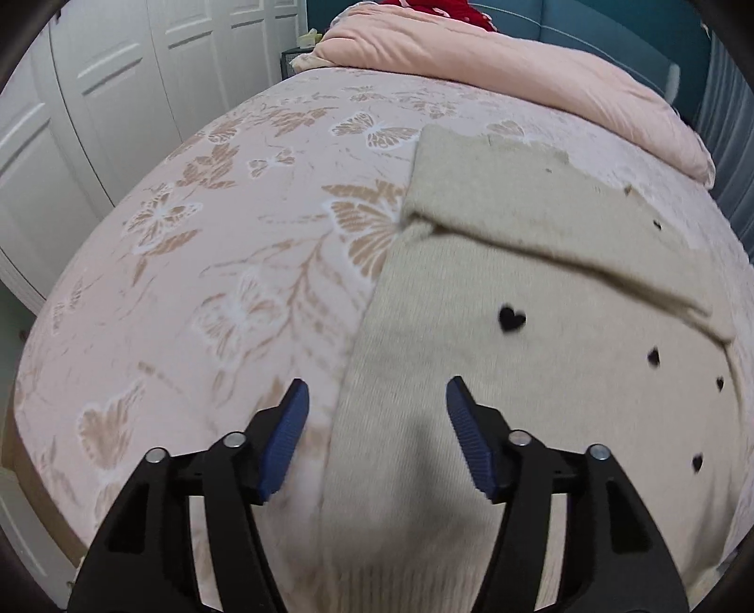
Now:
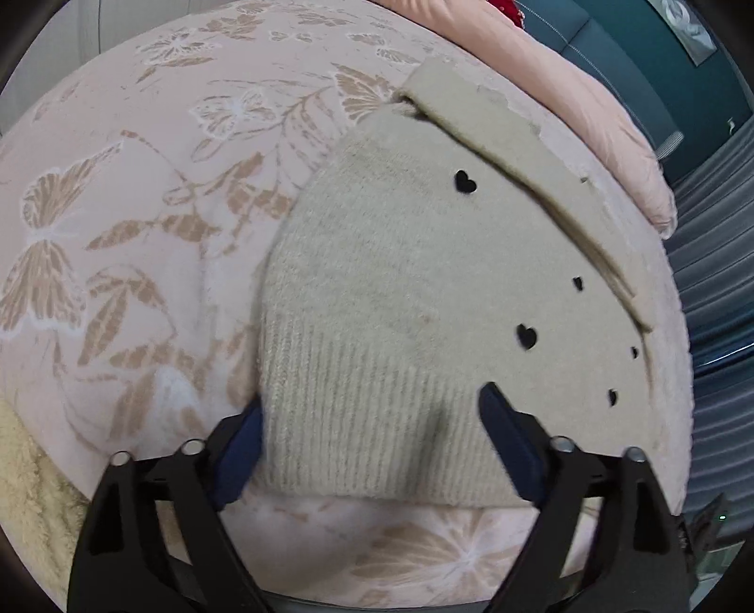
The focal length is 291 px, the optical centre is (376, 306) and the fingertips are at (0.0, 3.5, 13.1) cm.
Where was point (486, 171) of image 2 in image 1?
[530, 275]
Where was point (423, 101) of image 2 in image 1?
[437, 211]
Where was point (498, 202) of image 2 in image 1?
[552, 318]
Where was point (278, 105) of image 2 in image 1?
[279, 291]
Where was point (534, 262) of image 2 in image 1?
[602, 373]
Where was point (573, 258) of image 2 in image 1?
[644, 325]
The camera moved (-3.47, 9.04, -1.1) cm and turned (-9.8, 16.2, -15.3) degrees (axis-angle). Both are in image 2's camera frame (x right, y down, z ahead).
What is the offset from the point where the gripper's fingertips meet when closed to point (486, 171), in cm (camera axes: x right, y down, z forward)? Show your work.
In image 1: (530, 275)
Lens distortion: too large to triangulate
Depth ≈ 24.0 cm
Right of the camera ≈ 10.4 cm
Down from the camera ≈ -12.8 cm
Offset = (right, down, depth) - fingertips = (10.4, -12.8, 24.0) - (0.0, 3.5, 13.1) = (10.4, -16.3, 10.9) cm
Between the fingers? no
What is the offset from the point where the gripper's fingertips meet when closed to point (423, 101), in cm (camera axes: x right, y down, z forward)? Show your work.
In image 1: (437, 211)
Lens distortion: too large to triangulate
Depth ≈ 23.4 cm
Right of the camera ≈ 4.7 cm
Down from the camera ≈ -20.4 cm
Offset = (right, down, depth) - fingertips = (4.7, -20.4, 23.4) - (0.0, 3.5, 13.1) = (4.7, -23.9, 10.3) cm
Between the fingers? no
